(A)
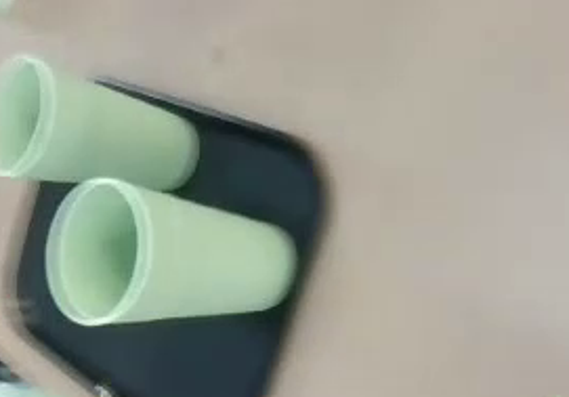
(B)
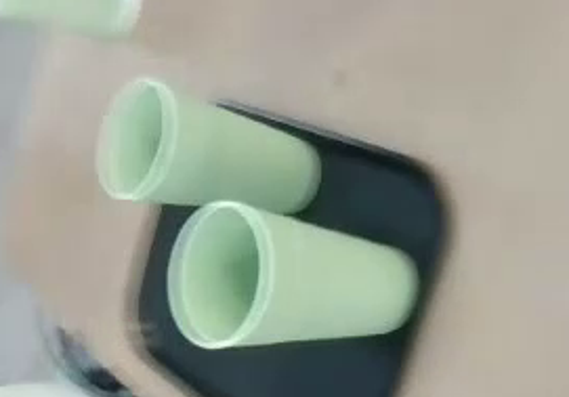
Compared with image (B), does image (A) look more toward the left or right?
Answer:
right
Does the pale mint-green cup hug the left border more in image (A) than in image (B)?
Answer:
yes
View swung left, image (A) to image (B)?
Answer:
yes
